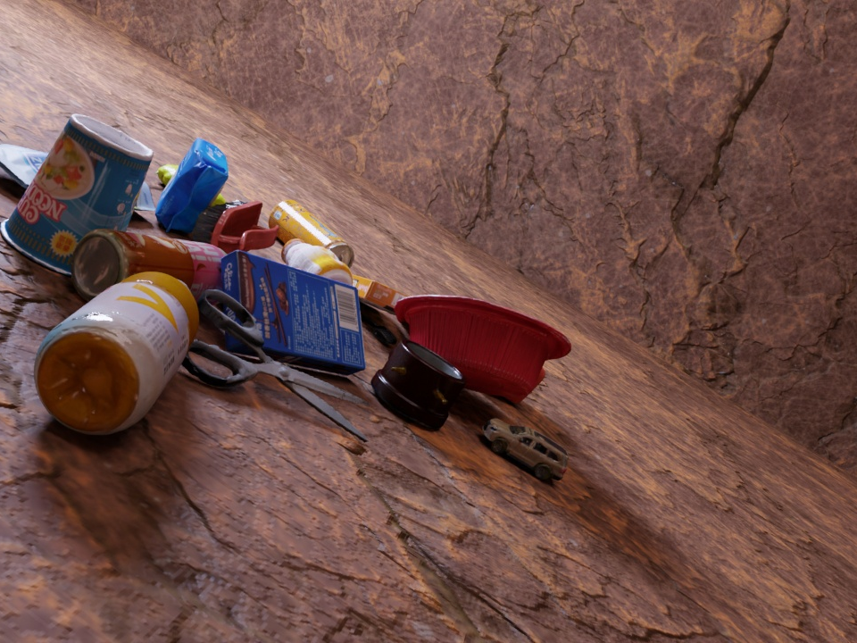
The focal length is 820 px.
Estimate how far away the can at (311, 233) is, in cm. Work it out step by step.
Opposite edges: (274, 207), (349, 267)
Actual span ≈ 13.5 cm
Apparent span = √((349 − 274)² + (267 − 207)²) = 96 px
Depth = focal length × actual span ÷ apparent span = 820 × 13.5 ÷ 96 = 115.3 cm
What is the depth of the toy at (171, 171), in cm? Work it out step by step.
Opposite edges: (157, 171), (224, 197)
Actual span ≈ 9.9 cm
Apparent span = √((224 − 157)² + (197 − 171)²) = 72 px
Depth = focal length × actual span ÷ apparent span = 820 × 9.9 ÷ 72 = 112.8 cm
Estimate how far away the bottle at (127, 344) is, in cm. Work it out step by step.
Opposite edges: (45, 408), (194, 299)
Actual span ≈ 11.7 cm
Apparent span = √((194 − 45)² + (408 − 299)²) = 185 px
Depth = focal length × actual span ÷ apparent span = 820 × 11.7 ÷ 185 = 51.9 cm
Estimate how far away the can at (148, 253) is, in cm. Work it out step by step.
Opposite edges: (71, 264), (220, 264)
Actual span ≈ 12.2 cm
Apparent span = 220 − 71 = 149 px
Depth = focal length × actual span ÷ apparent span = 820 × 12.2 ÷ 149 = 67.1 cm
